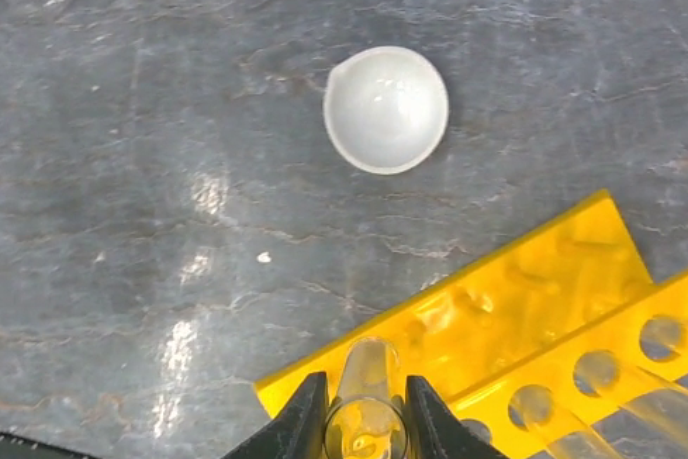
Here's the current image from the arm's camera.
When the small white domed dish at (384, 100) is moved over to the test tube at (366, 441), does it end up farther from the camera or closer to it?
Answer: Closer.
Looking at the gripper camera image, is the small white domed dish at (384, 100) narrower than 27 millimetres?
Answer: No.
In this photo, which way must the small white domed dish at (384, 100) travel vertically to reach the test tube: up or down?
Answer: Down.
